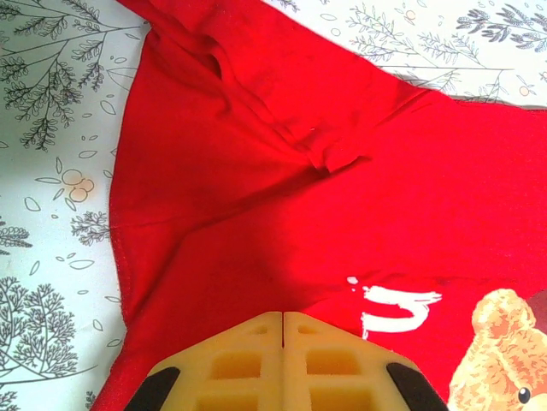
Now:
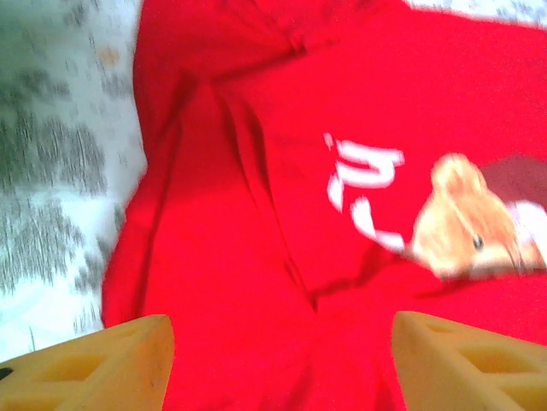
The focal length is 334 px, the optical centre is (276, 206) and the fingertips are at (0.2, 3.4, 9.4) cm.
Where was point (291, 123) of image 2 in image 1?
[309, 265]
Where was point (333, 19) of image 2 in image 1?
[363, 125]
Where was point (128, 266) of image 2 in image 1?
out of view
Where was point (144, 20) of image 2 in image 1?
[124, 140]
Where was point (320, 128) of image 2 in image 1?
[343, 267]
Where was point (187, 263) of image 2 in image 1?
out of view
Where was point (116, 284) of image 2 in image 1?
out of view
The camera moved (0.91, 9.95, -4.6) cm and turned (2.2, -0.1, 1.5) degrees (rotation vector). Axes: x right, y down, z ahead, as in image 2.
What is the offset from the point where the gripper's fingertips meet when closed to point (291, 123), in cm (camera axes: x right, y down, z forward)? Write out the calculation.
In image 1: (309, 265)
Lens distortion: small
With the camera's turn undone = (309, 265) rotated by (-2.2, 0.1, -1.5) degrees = (312, 277)
Disparity in y = 277 - 123 = 154 px
Pixels from centre = 277 - 206 = 71 px
Depth = (focal length * move down - pixels from centre * move ahead) / disparity = (334 * 9.95 - 71 * (-4.6)) / 154 = (3323.3 - (-326.6)) / 154 = 3649.9 / 154 = 23.7 cm
Right of the camera = (x - centre x) * depth / focal length = (291 - 276) * 23.7 / 334 = 1.1 cm
Down from the camera = (y - centre y) * depth / focal length = (123 - 206) * 23.7 / 334 = -5.9 cm
Offset = (right, down, depth) - fingertips = (1.1, -5.9, 23.7) - (0.2, 3.4, 9.4) = (0.9, -9.3, 14.3) cm
Between the fingers? no
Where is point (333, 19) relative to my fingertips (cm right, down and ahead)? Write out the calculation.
In image 1: (363, 125)
Lens distortion: small
With the camera's turn undone = (363, 125) rotated by (-2.2, 0.1, -1.5) degrees = (361, 136)
Disparity in y = 136 - 19 = 117 px
Pixels from centre = 136 - 206 = -70 px
Depth = (focal length * move down - pixels from centre * move ahead) / disparity = (334 * 9.95 - (-70) * (-4.6)) / 117 = (3323.3 - 322) / 117 = 3001.3 / 117 = 25.7 cm
Right of the camera ≈ 4.4 cm
Down from the camera ≈ -14.6 cm
Offset = (right, down, depth) - fingertips = (4.4, -14.6, 25.7) - (0.2, 3.4, 9.4) = (4.2, -18.0, 16.3) cm
Between the fingers? no
